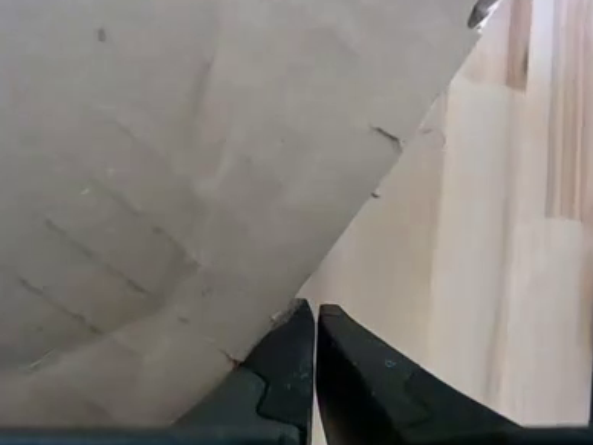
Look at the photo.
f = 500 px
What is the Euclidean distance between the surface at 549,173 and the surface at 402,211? Around 9.4 cm, point to point.
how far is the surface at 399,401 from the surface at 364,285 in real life roughly 16.2 cm
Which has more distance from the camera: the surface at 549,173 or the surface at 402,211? My answer is the surface at 549,173.
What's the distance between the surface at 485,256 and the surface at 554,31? It comes to 12.9 cm.
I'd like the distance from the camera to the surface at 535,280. Close to 26.4 cm.
